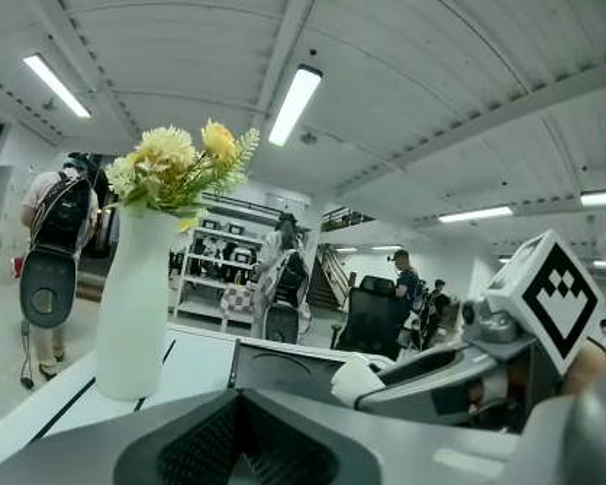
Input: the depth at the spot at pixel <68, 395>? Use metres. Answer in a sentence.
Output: The range from the camera to the spot at pixel <68, 395> is 0.114 m.
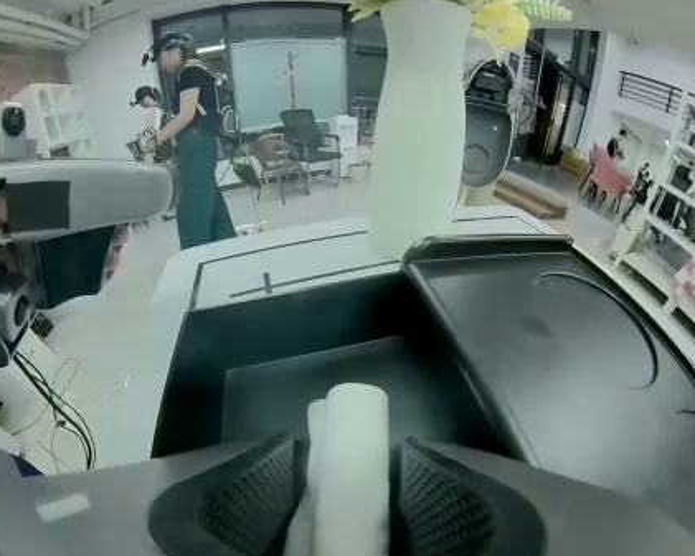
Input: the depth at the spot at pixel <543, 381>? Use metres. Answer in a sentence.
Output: The range from the camera to the spot at pixel <543, 381> is 0.075 m.
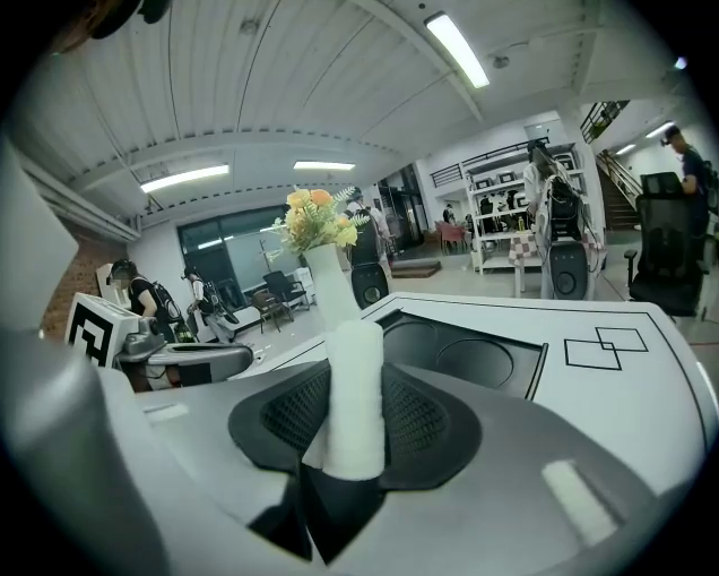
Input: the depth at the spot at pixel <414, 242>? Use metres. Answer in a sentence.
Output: The range from the camera to the spot at pixel <414, 242> is 5.012 m.
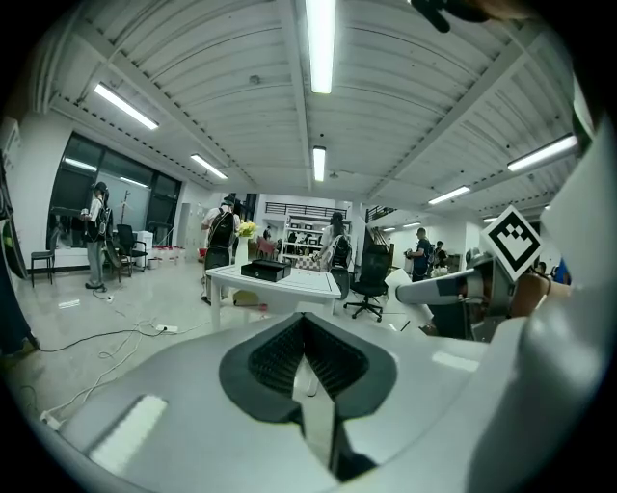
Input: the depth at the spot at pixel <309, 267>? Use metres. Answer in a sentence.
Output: The range from the camera to the spot at pixel <309, 267> is 2.794 m.
